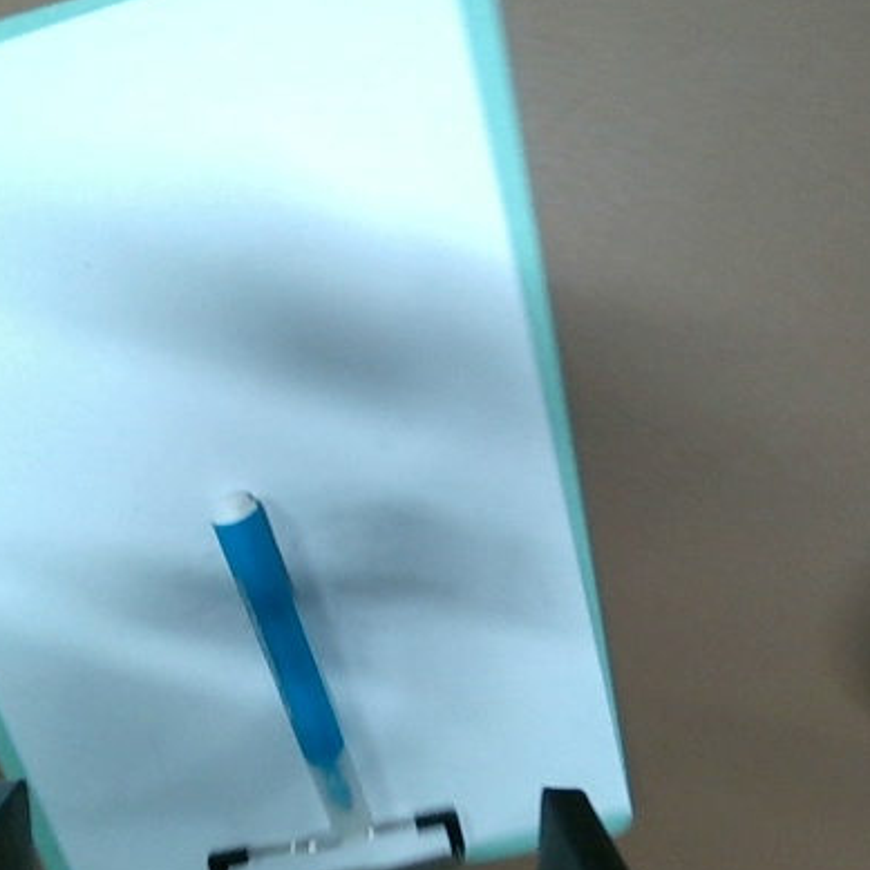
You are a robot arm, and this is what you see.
- The blue marker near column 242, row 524: how far in front of the fingers, along the direction the hand points?
Options: 11.6 cm | 17.3 cm | 7.9 cm | 5.3 cm
- 11.6 cm
- How far must I translate sideways so my jaws align with the blue marker?
Options: 2.2 cm left | 2.2 cm right
- 2.2 cm left
- What up/down adjustment of the end effector, in its own frame, centers it on the blue marker?
Options: 3.7 cm down | 3.7 cm up
- 3.7 cm up
